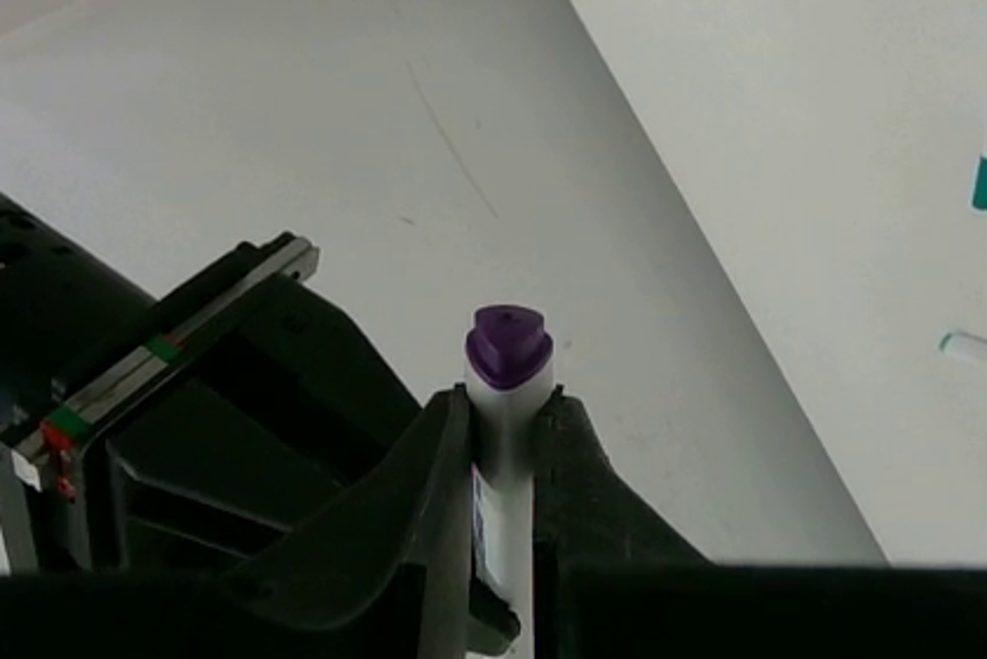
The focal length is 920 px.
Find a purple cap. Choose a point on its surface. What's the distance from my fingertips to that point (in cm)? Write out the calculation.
Where the fingertips would meet: at (503, 413), depth: about 14.9 cm
Purple cap: at (507, 345), depth: about 13.1 cm
Forward = object depth - fingertip depth = 13.1 - 14.9 = -1.8 cm
Right of the fingertips: about 0.1 cm
Down from the fingertips: about -1.2 cm
Total distance = sqrt(forward^2 + right^2 + down^2) = sqrt((-1.8)^2 + 0.1^2 + (-1.2)^2) = 2.2 cm
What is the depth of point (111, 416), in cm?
16.9
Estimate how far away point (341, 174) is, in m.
0.830
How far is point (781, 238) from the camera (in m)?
0.621
